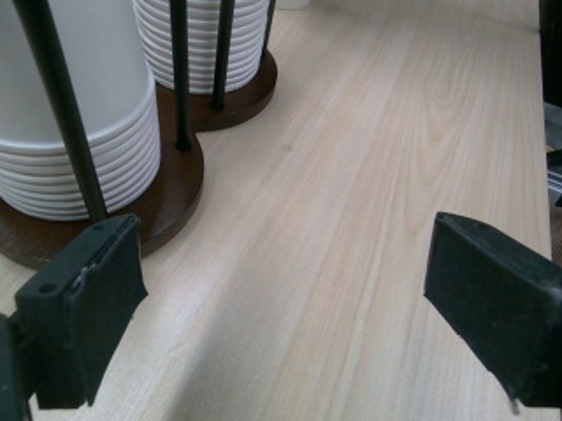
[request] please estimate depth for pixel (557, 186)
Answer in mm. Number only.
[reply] 1227
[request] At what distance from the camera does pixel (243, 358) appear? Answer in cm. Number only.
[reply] 14.4
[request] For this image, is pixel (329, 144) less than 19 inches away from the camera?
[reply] yes
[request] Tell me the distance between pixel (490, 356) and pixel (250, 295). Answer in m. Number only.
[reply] 0.100
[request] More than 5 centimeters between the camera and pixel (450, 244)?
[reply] yes
